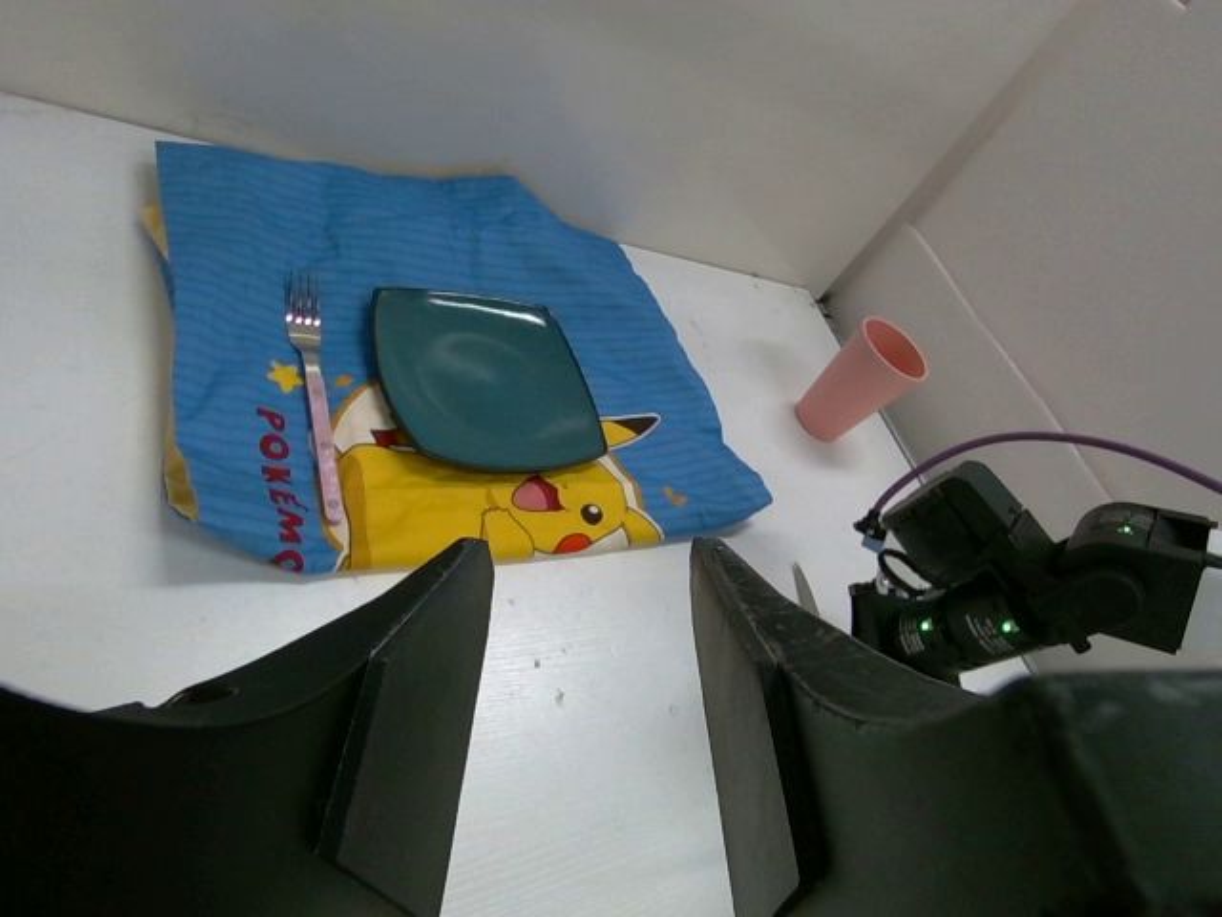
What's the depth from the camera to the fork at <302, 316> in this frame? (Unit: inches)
21.9 in, roughly.
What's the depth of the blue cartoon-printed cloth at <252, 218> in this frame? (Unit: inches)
22.2 in, roughly.
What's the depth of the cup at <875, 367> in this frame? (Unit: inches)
29.5 in, roughly.
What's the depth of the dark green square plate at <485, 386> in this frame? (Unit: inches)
23.6 in, roughly.
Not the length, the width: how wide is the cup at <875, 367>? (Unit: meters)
I'd put it at 0.070 m.
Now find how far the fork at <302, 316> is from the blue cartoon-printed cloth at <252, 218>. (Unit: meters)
0.088 m or so.
